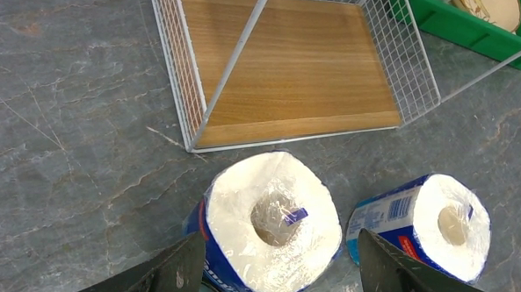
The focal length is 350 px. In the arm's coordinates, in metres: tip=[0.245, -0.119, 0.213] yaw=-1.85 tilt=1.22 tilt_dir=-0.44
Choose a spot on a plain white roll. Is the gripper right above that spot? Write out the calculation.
Plain white roll: pixel (278, 257)
Where the gripper would land: (226, 261)
Gap right in the image ≈ 0.037 m
Gap up in the image ≈ 0.004 m
Image right, in the arm's axes = (cos(yaw), sin(yaw)) = (cos(-1.85), sin(-1.85)) = (-0.276, -0.961)
Image up, in the arm's axes = (-sin(yaw), cos(yaw)) = (0.961, -0.276)
Move = gap right × image right + gap up × image up = 0.037 × (-0.276, -0.961) + 0.004 × (0.961, -0.276) = (-0.006, -0.037) m
Target = tip + move = (0.245, -0.119) + (-0.006, -0.037) = (0.239, -0.156) m
Distance to move = √((-0.006)² + (-0.037)²) = 0.037 m
Lined up (within 0.02 m)? 0.037 ≥ 0.02, so no
